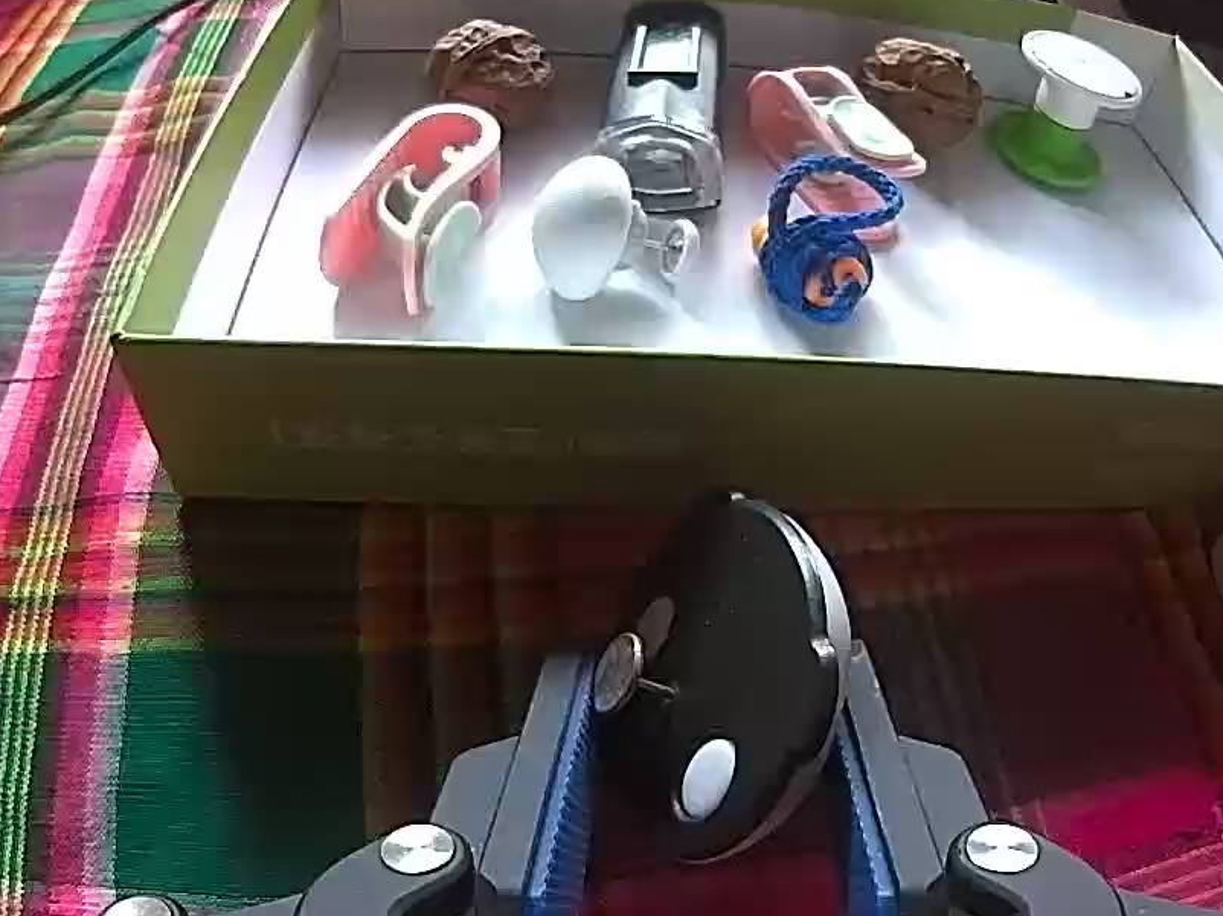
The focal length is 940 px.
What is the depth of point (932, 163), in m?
0.226
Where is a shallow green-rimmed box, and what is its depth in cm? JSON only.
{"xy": [1182, 334], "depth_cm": 20.0}
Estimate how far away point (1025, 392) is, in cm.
13.2
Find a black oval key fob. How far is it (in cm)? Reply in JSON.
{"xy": [725, 663], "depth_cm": 10.4}
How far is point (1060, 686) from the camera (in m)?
0.139
